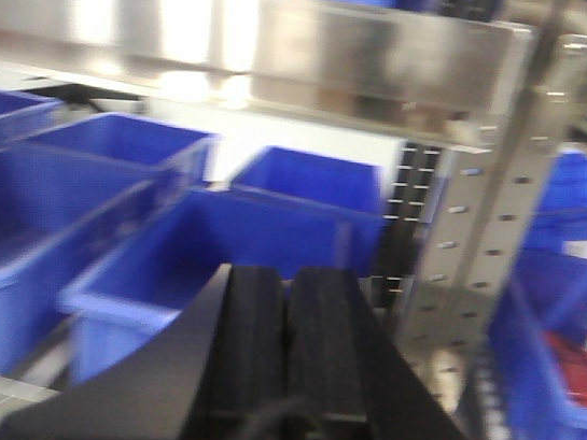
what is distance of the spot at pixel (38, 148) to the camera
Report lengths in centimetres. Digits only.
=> 110.8
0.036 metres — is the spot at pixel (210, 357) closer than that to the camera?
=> no
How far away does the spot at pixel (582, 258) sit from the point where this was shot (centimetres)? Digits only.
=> 109.4
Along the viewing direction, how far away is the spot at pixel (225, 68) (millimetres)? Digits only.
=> 439
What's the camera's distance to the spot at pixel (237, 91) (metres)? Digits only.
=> 0.448
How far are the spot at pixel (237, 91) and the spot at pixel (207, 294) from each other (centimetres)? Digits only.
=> 36.5
